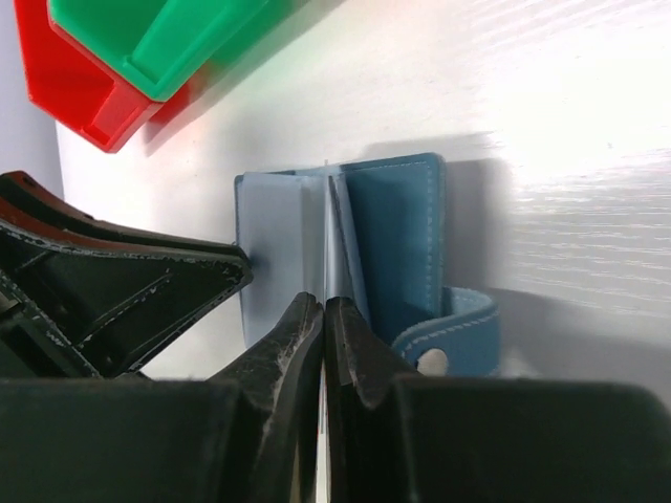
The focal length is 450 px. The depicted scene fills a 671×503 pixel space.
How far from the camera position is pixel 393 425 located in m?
0.04

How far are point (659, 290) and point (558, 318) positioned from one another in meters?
0.03

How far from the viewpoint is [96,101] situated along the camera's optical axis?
13.73 inches

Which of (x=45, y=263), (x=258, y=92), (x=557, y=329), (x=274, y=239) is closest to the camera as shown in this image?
(x=557, y=329)

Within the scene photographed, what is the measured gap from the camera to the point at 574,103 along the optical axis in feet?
0.40

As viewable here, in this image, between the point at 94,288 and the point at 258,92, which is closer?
the point at 94,288

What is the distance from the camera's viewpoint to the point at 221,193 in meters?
0.28

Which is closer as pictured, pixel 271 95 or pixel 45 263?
pixel 45 263

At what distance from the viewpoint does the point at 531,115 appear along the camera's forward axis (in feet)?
0.43

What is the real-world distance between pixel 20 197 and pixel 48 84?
0.17m

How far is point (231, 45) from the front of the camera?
0.25m

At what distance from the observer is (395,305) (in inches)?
6.21

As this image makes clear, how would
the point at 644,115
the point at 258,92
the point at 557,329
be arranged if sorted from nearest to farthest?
the point at 644,115
the point at 557,329
the point at 258,92

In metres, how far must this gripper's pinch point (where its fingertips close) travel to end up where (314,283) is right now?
0.05

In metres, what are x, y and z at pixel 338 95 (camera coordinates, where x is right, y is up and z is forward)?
(0.001, 0.067, 0.193)

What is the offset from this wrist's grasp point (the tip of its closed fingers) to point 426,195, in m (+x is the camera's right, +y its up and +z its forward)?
(0.033, 0.036, -0.002)

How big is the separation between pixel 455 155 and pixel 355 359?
0.300 feet

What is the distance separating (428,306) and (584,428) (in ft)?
0.38

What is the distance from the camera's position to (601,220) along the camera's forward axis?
0.395ft

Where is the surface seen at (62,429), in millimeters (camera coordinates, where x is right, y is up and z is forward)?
(-19, -12, 31)

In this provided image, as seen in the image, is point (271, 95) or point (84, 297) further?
point (271, 95)

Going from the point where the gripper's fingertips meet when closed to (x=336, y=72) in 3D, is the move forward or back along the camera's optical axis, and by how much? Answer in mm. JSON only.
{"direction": "forward", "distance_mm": 42}

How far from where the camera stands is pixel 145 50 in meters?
0.23

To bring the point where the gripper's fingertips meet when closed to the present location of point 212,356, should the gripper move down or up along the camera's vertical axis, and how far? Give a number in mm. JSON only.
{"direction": "down", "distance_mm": 58}

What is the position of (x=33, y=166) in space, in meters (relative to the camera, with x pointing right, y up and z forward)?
(-0.454, 0.128, 0.669)

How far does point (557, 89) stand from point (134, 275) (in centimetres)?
17.5

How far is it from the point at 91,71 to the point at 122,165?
102mm
